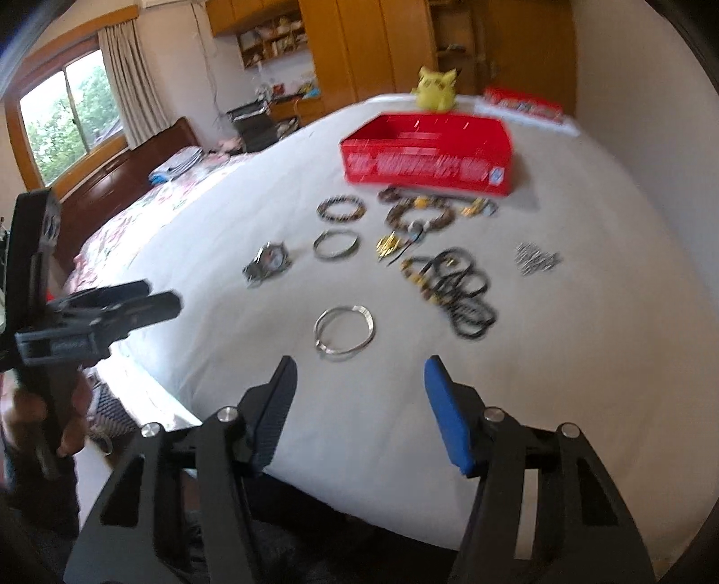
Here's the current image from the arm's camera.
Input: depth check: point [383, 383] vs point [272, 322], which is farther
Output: point [272, 322]
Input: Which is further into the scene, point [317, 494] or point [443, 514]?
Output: point [317, 494]
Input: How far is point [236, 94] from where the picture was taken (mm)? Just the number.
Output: 2374
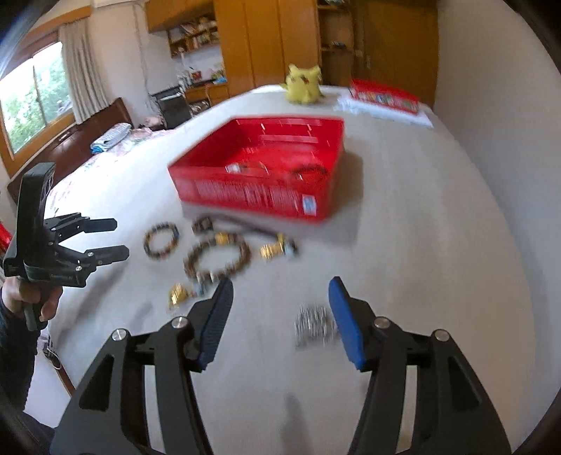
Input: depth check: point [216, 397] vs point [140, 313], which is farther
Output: point [140, 313]
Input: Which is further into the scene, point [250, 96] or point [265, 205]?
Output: point [250, 96]
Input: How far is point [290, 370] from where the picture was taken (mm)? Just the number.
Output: 154
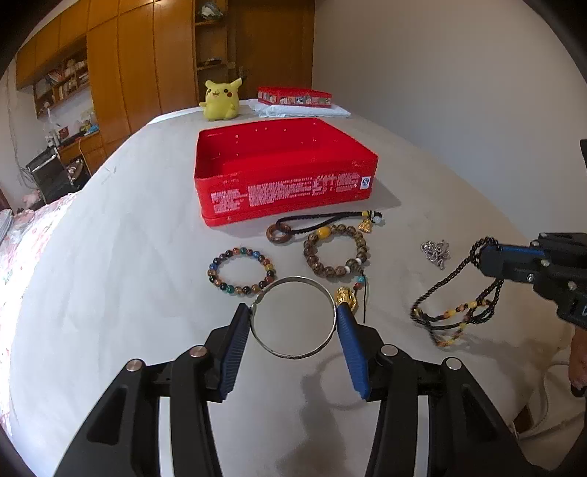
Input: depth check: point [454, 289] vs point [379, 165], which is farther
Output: point [379, 165]
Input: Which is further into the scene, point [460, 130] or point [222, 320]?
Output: point [460, 130]
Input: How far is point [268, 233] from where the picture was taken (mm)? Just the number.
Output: 252
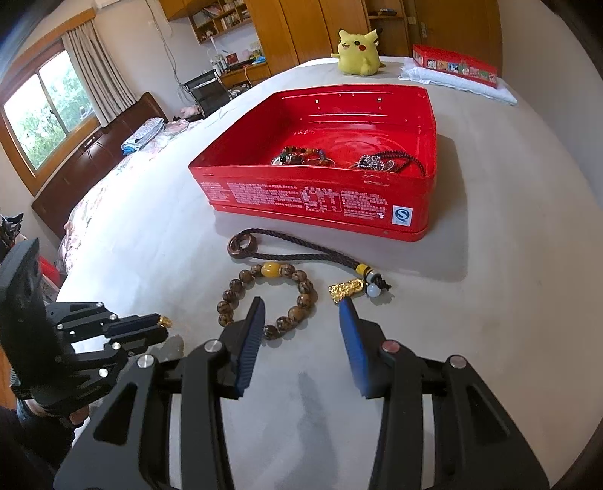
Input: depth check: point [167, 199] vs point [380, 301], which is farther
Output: point [167, 199]
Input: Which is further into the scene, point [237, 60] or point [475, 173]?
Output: point [237, 60]
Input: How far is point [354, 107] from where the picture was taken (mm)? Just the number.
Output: 304
